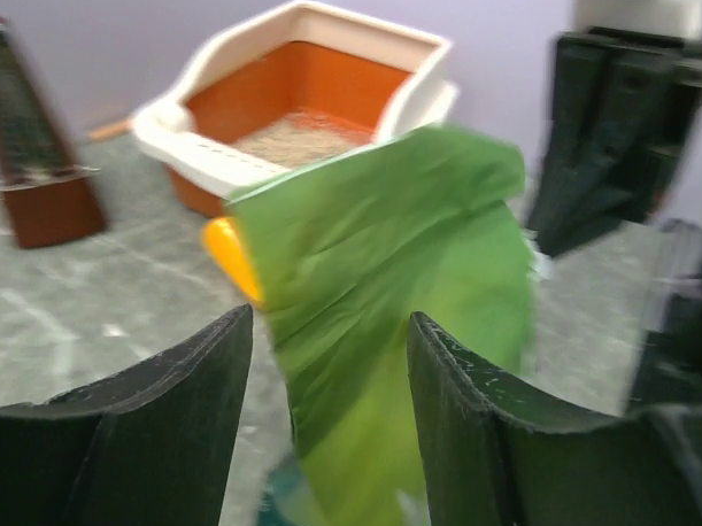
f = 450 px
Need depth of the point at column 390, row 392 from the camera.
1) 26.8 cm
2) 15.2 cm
2) 15.2 cm

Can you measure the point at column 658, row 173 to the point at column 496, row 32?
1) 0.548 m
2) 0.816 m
1) 0.548 m

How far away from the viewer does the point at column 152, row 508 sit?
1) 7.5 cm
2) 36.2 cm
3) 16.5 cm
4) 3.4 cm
1) 7.5 cm

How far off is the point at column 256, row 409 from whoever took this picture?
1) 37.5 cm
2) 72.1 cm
1) 37.5 cm

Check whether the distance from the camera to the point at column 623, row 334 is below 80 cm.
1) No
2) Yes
2) Yes

